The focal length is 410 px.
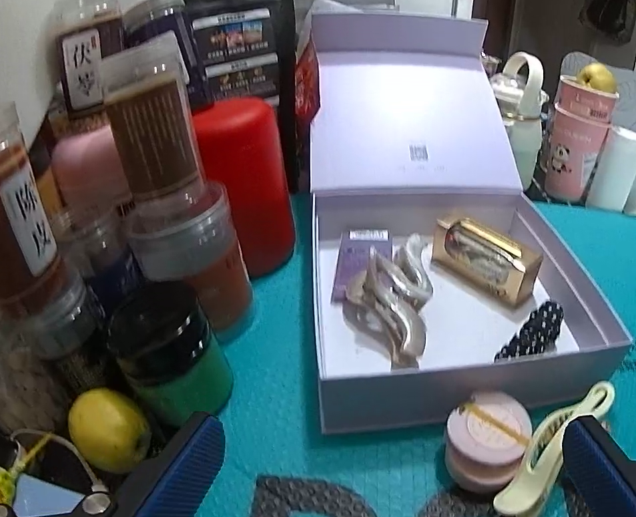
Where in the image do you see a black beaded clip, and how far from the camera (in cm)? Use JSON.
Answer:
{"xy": [532, 332], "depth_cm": 28.2}

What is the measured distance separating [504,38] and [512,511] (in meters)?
4.077

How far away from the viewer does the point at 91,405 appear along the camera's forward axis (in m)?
0.223

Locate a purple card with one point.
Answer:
(359, 258)

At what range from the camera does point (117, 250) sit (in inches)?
10.93

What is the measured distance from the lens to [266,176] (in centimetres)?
34.8

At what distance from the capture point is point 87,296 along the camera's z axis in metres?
0.251

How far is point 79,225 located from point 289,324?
0.188 meters

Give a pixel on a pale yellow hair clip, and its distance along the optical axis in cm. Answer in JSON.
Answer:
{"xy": [552, 446], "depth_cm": 17.8}

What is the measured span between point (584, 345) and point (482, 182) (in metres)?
0.198

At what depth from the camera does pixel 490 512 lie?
195mm

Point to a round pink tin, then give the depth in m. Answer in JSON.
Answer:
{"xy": [486, 439], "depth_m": 0.203}

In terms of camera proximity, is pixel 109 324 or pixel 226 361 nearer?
pixel 109 324

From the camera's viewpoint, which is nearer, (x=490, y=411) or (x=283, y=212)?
(x=490, y=411)

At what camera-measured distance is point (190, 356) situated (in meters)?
0.239

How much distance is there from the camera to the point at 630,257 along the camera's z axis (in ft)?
1.261

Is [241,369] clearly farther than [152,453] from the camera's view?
Yes

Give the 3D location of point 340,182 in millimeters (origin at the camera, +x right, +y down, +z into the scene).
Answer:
(21, -75, 400)

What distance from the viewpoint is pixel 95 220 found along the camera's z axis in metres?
0.272

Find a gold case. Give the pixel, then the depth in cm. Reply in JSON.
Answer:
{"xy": [489, 262], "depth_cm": 33.6}

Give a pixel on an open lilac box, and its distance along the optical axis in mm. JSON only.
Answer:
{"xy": [459, 393], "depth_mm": 235}

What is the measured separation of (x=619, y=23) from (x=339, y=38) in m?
2.047

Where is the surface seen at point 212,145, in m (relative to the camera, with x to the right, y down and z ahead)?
(-0.085, -0.089, 0.310)
